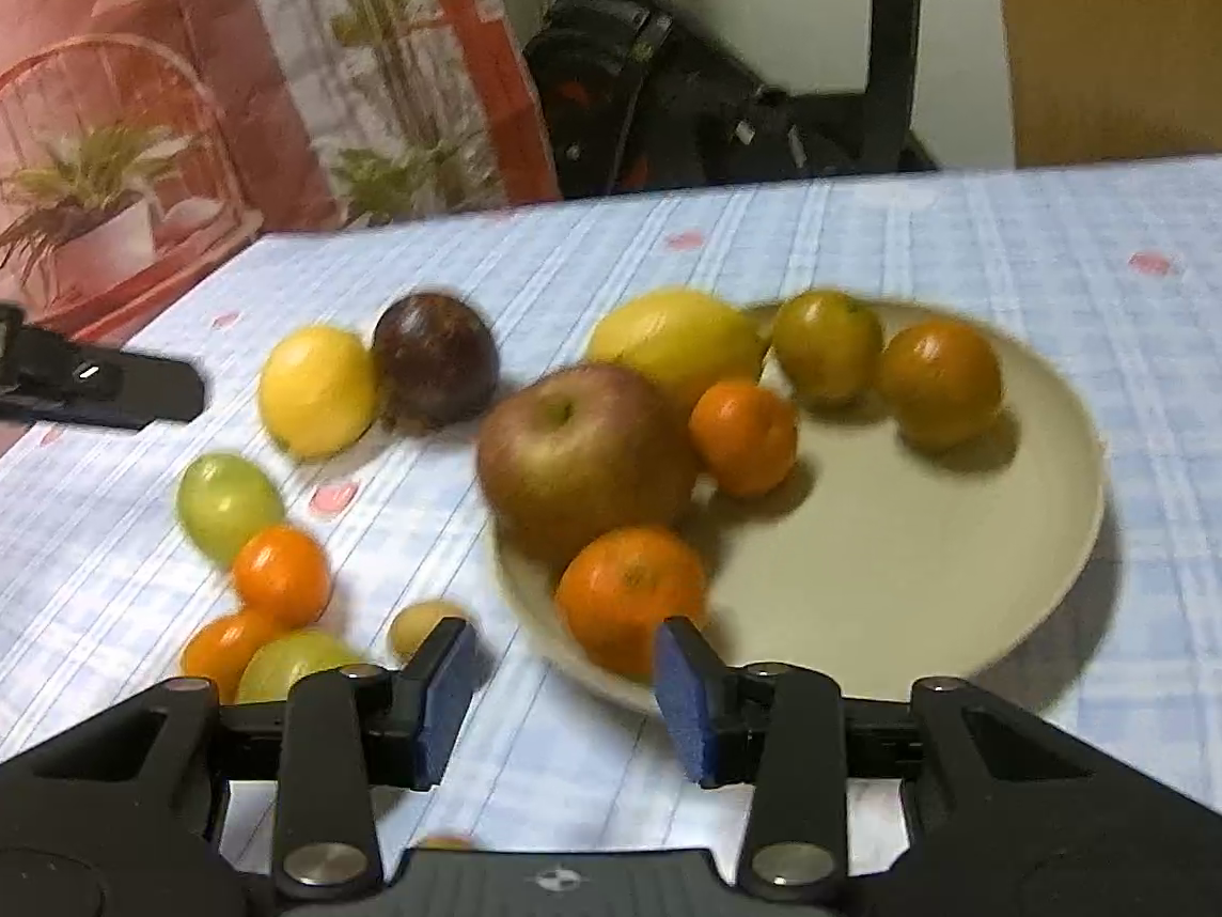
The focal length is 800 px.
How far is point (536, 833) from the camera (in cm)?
19.0
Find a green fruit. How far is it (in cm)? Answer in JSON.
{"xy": [229, 503], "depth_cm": 29.4}
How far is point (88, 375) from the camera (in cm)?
17.0
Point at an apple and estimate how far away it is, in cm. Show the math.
Location: (586, 461)
Endpoints: (486, 502), (685, 417)
Apparent size = sqrt((685 - 486)^2 + (502 - 417)^2) = 216 px
Actual size ≈ 6.3 cm
Depth = focal length * actual size / apparent size = 800 * 6.3 / 216 = 23.3 cm
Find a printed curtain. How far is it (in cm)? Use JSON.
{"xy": [31, 1], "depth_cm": 70.4}
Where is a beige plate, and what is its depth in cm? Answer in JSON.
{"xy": [939, 578], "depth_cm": 21.2}
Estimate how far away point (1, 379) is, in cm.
14.5
